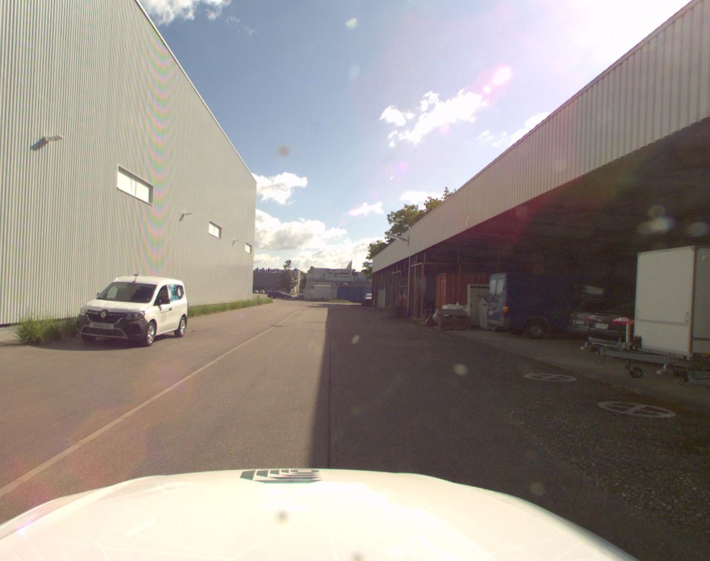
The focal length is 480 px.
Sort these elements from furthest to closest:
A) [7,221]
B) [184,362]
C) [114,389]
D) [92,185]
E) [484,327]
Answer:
[484,327], [92,185], [7,221], [184,362], [114,389]

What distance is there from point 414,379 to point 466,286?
17192 mm

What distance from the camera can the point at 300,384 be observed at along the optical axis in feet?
25.8

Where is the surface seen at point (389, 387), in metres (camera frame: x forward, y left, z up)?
(7.82, -0.47, -1.68)

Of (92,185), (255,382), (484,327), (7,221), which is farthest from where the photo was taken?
(484,327)

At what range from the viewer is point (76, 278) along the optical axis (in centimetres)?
1631

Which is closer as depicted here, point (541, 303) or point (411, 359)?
point (411, 359)

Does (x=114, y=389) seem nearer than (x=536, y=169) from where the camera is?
Yes

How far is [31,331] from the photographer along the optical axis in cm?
1011

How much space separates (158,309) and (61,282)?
586 cm

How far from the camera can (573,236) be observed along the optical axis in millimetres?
28929

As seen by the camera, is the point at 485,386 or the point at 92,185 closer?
the point at 485,386

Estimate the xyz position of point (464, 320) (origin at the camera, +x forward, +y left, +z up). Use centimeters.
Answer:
(2102, -431, -165)

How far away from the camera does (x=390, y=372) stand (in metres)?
9.43

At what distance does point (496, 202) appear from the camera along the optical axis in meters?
15.6

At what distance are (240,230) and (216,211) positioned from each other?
1036 centimetres

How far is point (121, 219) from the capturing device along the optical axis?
65.6 ft

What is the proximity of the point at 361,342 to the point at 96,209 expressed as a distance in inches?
461

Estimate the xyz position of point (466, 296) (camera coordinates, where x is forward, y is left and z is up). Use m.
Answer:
(25.36, -5.28, -0.81)

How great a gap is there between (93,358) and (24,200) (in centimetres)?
724

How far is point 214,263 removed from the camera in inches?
1480

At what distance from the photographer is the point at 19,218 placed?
12977 millimetres

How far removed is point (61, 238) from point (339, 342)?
33.5 ft
